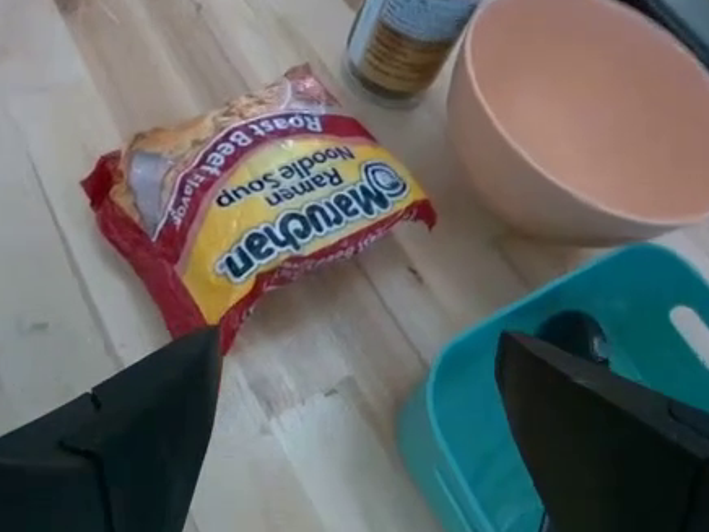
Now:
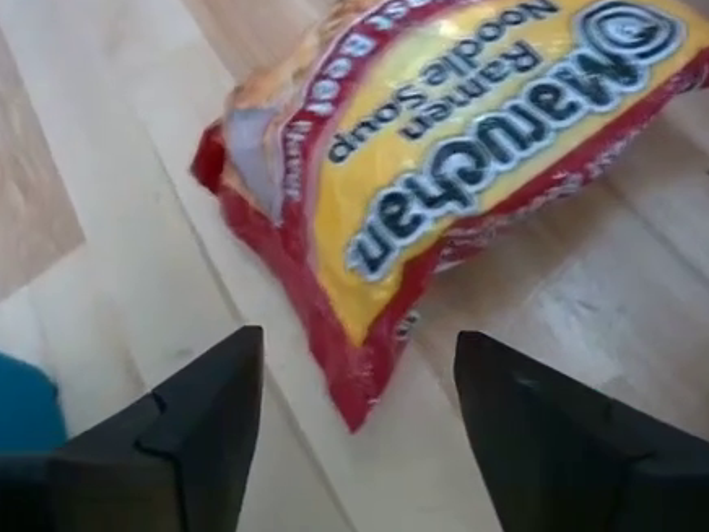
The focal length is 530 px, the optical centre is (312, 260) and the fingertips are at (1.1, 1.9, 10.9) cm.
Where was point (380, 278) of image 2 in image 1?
[241, 281]
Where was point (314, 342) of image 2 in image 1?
[171, 322]
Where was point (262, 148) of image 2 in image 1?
[161, 184]
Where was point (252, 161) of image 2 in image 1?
[149, 190]
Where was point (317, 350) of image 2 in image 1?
[173, 328]
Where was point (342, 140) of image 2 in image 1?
[226, 194]
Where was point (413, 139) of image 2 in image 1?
[272, 205]
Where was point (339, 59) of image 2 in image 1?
[227, 143]
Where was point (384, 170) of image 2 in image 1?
[253, 218]
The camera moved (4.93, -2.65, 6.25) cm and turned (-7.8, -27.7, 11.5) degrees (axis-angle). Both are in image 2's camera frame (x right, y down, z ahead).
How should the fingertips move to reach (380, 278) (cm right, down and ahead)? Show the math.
Match in image 1: (241, 281)
Lens distortion: small
With the camera's turn undone = (241, 281) rotated by (7.8, 27.7, -11.5) degrees = (503, 194)
Disparity in x = 503 - 380 = 123 px
Pixels from centre = 503 - 312 = 191 px
Depth = (focal length * move right - pixels from centre * move ahead) / disparity = (530 * 4.93 - 191 * 6.25) / 123 = (2612.9 - 1193.75) / 123 = 1419.15 / 123 = 11.5 cm
Right of the camera = (x - centre x) * depth / focal length = (380 - 312) * 11.5 / 530 = 1.5 cm
Down from the camera = (y - centre y) * depth / focal length = (278 - 260) * 11.5 / 530 = 0.4 cm
From the fingertips = (right, down, depth) - fingertips = (1.5, 0.4, 11.5) - (1.1, 1.9, 10.9) = (0.4, -1.5, 0.6) cm
Is that point where the fingertips would close? maybe
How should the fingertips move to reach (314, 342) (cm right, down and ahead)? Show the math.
Match in image 1: (171, 322)
Lens distortion: small
With the camera's turn undone = (171, 322) rotated by (7.8, 27.7, -11.5) degrees = (439, 249)
Disparity in x = 439 - 314 = 125 px
Pixels from centre = 439 - 312 = 127 px
Depth = (focal length * move right - pixels from centre * move ahead) / disparity = (530 * 4.93 - 127 * 6.25) / 125 = (2612.9 - 793.75) / 125 = 1819.15 / 125 = 14.6 cm
Right of the camera = (x - centre x) * depth / focal length = (314 - 312) * 14.6 / 530 = 0.1 cm
Down from the camera = (y - centre y) * depth / focal length = (342 - 260) * 14.6 / 530 = 2.3 cm
From the fingertips = (right, down, depth) - fingertips = (0.1, 2.3, 14.6) - (1.1, 1.9, 10.9) = (-1.0, 0.4, 3.7) cm
Is that point where the fingertips would close? no
